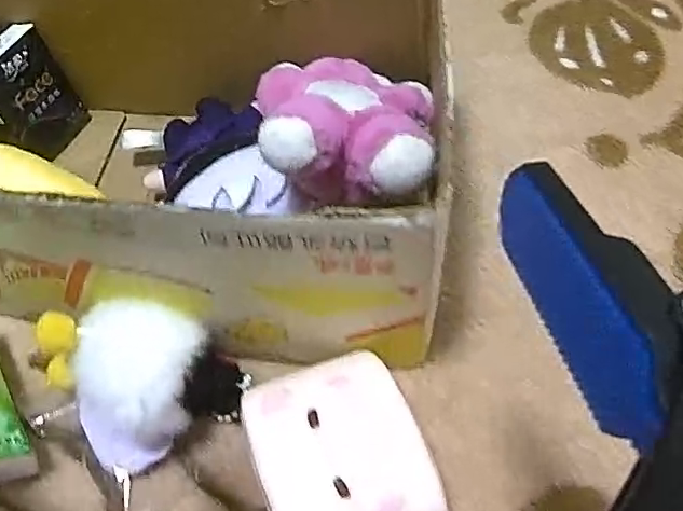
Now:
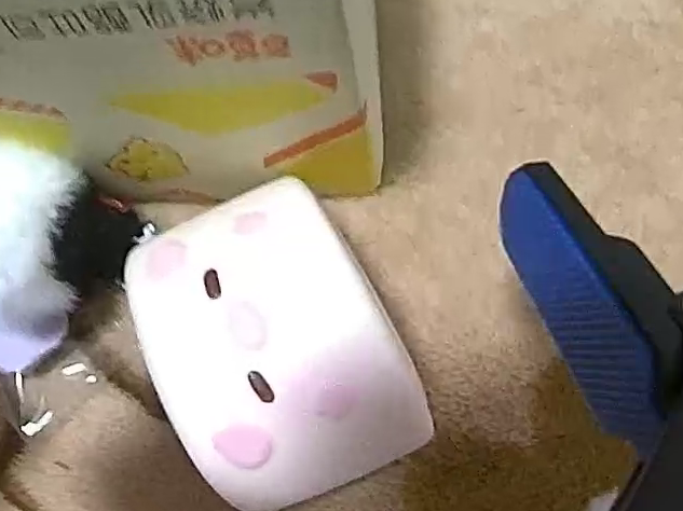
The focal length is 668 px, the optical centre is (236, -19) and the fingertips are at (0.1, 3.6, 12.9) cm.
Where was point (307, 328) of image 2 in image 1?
[378, 454]
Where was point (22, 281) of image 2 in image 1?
[156, 410]
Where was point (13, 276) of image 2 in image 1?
[150, 406]
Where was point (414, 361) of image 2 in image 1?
[442, 486]
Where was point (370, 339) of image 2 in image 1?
[419, 466]
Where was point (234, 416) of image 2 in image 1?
[319, 509]
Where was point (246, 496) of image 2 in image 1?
out of view
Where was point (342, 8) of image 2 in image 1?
[432, 251]
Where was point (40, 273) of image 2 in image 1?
[171, 404]
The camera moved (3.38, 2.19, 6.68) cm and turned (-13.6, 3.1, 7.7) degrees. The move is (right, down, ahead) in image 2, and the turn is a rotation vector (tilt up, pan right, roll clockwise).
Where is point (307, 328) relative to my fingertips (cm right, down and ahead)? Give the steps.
Match in image 1: (378, 454)
Lens distortion: too large to triangulate
Depth by eye ≈ 12.4 cm
Right of the camera ≈ 1.5 cm
Down from the camera ≈ 7.2 cm
Offset = (right, down, depth) - fingertips = (1.5, 7.2, 12.4) - (0.1, 3.6, 12.9) = (1.4, 3.6, -0.5) cm
If I closed now, would that point be between the fingertips? no
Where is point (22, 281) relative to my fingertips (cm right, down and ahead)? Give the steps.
Match in image 1: (156, 410)
Lens distortion: too large to triangulate
Depth by eye ≈ 15.5 cm
Right of the camera ≈ -5.6 cm
Down from the camera ≈ 7.9 cm
Offset = (right, down, depth) - fingertips = (-5.6, 7.9, 15.5) - (0.1, 3.6, 12.9) = (-5.7, 4.3, 2.6) cm
If I closed now, would that point be between the fingertips? no
